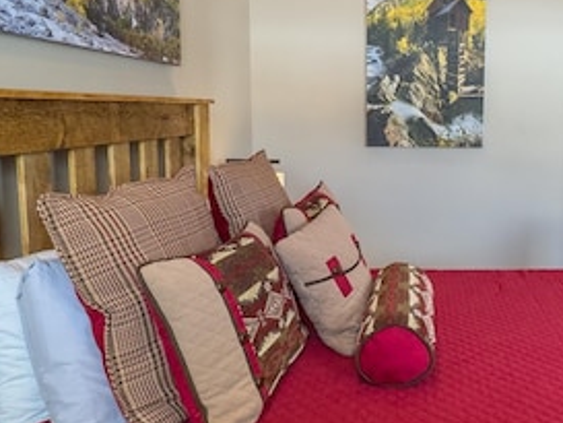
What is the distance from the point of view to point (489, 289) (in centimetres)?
191

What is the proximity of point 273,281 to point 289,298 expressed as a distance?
0.09 metres

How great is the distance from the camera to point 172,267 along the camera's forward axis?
1.19 metres

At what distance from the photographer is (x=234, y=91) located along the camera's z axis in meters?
3.12

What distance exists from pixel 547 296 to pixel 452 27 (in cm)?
188

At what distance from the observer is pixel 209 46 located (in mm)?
2780

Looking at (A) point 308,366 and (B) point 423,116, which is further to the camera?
(B) point 423,116

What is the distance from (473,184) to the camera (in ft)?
10.5

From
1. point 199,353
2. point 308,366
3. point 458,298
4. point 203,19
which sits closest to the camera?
point 199,353

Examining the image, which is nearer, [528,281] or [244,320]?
[244,320]

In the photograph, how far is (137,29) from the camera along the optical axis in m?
2.04

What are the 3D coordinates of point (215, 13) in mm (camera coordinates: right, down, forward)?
(-313, -1037, 2844)

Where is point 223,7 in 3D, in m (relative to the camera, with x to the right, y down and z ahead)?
(-0.28, -1.11, 2.94)

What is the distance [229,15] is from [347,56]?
729 mm

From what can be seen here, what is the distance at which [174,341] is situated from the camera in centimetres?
116

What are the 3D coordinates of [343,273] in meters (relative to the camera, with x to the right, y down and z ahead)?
(0.20, 0.18, 1.59)

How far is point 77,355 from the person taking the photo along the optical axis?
1.22 meters

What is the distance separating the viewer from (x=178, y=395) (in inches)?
47.0

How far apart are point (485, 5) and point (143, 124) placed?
219 centimetres

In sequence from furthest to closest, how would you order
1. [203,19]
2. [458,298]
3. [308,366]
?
[203,19]
[458,298]
[308,366]

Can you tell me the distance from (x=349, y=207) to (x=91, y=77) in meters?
1.93

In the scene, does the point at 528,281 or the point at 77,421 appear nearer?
the point at 77,421

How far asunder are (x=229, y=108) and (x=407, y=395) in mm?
2132
